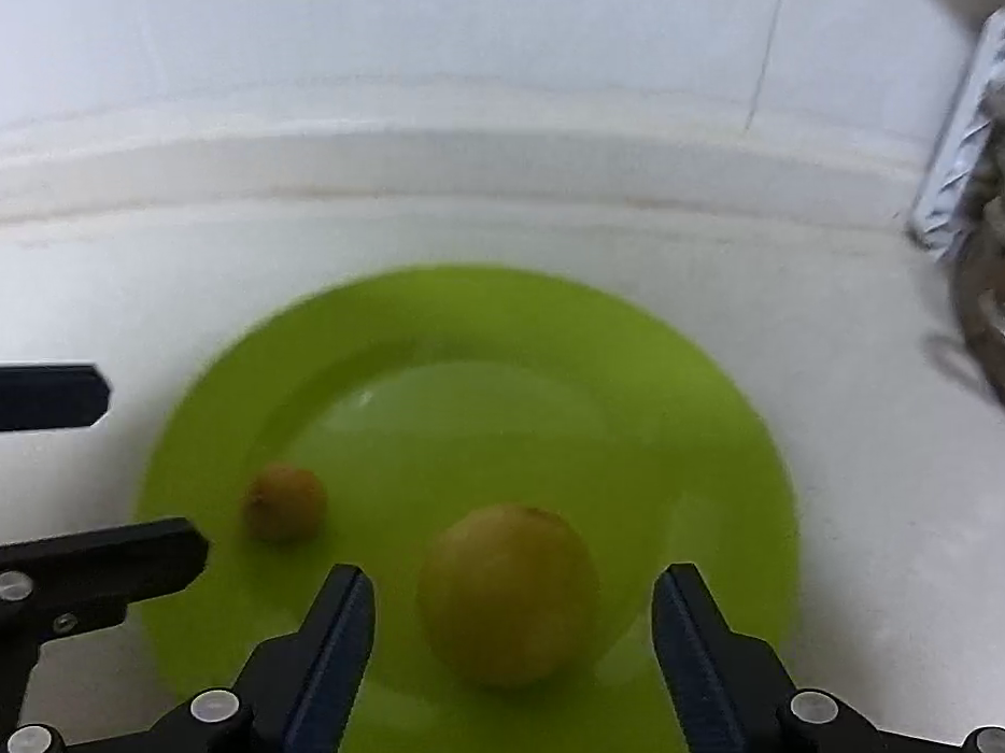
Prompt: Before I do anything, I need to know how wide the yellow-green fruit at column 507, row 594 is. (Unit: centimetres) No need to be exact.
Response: ~5 cm.

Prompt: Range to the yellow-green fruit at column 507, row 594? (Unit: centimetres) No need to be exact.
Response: ~16 cm.

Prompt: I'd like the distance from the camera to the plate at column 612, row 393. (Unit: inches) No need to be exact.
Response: ~10 in.

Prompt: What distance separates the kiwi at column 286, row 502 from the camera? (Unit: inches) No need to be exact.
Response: ~8 in.

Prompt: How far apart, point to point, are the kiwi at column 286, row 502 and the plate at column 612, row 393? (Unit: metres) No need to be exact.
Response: ~0.13 m.

